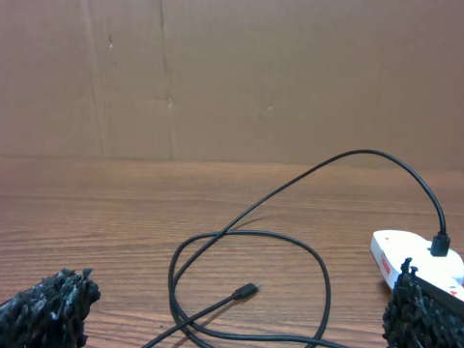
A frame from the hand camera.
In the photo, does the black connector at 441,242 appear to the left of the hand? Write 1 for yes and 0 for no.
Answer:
0
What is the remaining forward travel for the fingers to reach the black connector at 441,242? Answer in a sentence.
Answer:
The axial distance from the jaws to the black connector at 441,242 is 0.165 m.
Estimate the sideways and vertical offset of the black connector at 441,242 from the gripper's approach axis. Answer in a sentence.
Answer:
The gripper should go 0.184 m to the right and 0.107 m down.
